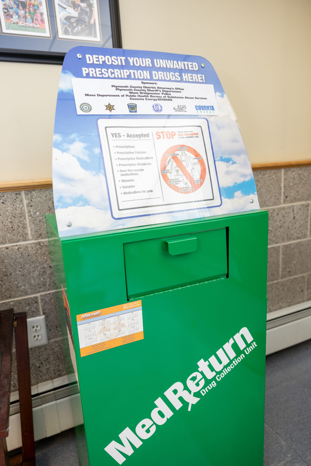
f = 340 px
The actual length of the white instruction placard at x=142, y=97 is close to 35.9 cm.
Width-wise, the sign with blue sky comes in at 50.4 cm.
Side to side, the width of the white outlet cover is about 7.0 cm.
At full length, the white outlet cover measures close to 11.1 cm.
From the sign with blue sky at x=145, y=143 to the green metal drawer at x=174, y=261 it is 30.0 cm.
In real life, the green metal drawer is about 24.2 cm long.
